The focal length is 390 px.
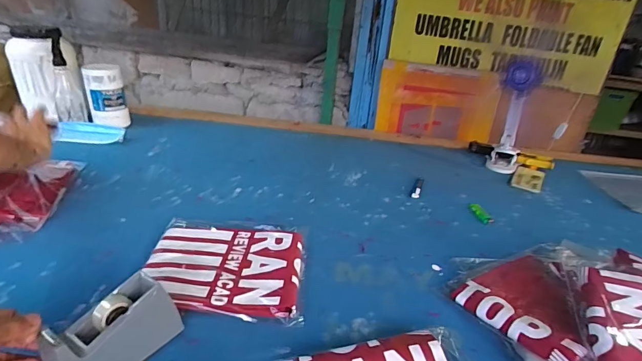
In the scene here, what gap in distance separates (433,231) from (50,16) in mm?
1600

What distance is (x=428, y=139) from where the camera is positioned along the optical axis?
54.27 inches

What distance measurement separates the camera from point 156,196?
82.8 cm

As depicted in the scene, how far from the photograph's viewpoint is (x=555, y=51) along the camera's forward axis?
134.0 centimetres

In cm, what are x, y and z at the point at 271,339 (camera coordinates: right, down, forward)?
(-6.4, 20.8, 50.3)

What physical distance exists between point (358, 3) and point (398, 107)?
0.394 m

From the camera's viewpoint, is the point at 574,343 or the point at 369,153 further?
the point at 369,153

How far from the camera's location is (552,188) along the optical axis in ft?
3.406

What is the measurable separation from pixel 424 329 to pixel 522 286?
0.659ft

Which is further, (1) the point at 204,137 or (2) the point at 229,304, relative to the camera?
(1) the point at 204,137

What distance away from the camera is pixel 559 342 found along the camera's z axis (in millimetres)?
491

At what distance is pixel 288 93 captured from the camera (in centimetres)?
152.7

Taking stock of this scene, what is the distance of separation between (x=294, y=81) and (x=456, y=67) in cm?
60.6

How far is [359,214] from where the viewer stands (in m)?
0.839

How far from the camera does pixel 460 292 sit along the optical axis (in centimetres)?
60.9

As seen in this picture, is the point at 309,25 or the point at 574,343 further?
the point at 309,25

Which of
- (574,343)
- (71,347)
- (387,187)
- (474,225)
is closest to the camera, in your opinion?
(71,347)

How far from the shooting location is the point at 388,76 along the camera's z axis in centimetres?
140.6

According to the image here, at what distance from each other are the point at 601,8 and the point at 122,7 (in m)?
1.683

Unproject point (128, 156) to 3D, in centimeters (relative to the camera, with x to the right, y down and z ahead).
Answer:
(-48.7, -6.0, 101.2)

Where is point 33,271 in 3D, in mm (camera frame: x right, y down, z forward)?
(-434, 139, 606)

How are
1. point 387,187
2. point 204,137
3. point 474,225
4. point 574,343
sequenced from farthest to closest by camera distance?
point 204,137 → point 387,187 → point 474,225 → point 574,343

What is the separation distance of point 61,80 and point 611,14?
5.463 ft
